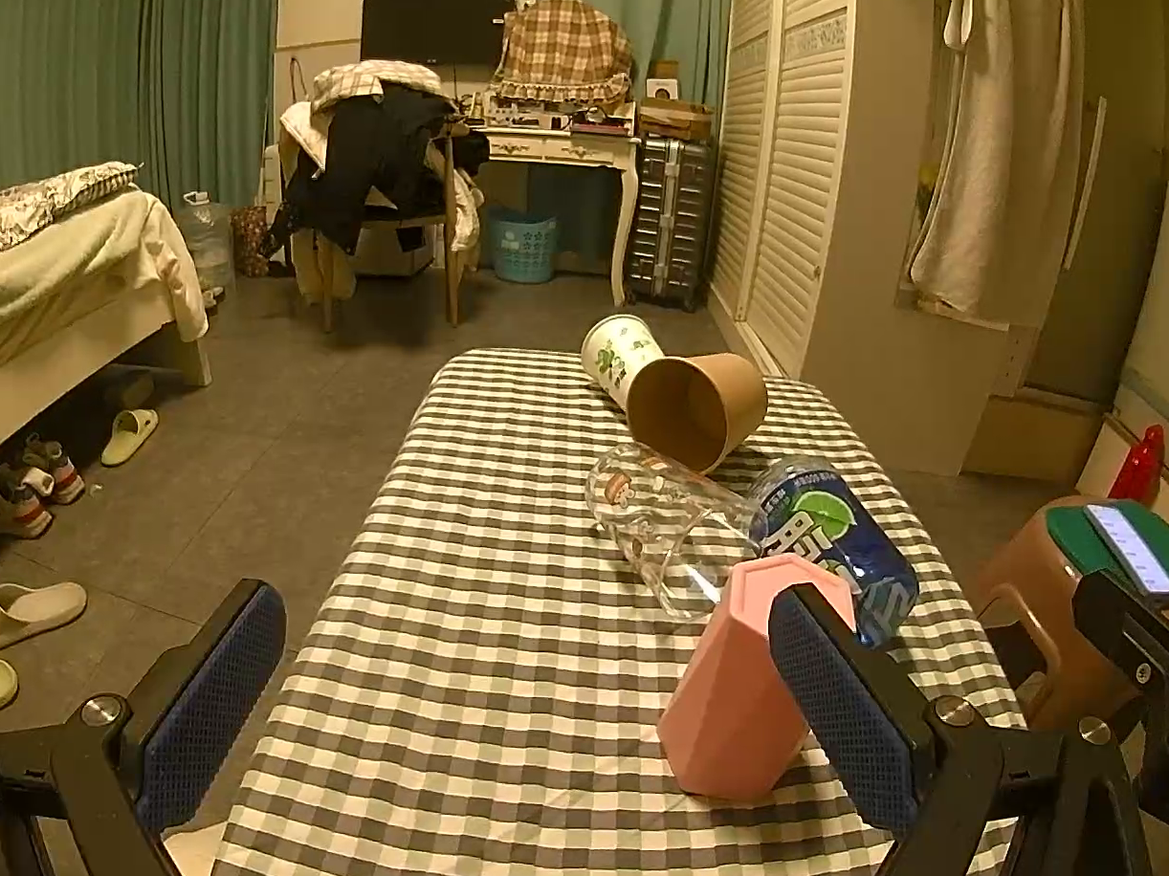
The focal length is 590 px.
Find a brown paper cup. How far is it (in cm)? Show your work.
Position in the image: (694, 408)
Edges: (639, 372), (752, 431)
Size in pixels = √((752 − 639)² + (431 − 372)²) = 127 px
Real size ≈ 9.4 cm
Distance from the camera = focal length × real size / size in pixels = 590 × 9.4 / 127 = 43.7 cm
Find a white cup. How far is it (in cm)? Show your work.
Position in the image: (620, 344)
Edges: (595, 380), (648, 328)
Size in pixels = √((648 − 595)² + (380 − 328)²) = 74 px
Real size ≈ 6.6 cm
Distance from the camera = focal length × real size / size in pixels = 590 × 6.6 / 74 = 52.6 cm
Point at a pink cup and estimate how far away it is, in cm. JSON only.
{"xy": [731, 728], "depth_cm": 18.6}
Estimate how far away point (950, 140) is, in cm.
96.6
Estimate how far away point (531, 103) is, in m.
2.27
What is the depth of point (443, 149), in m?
1.76
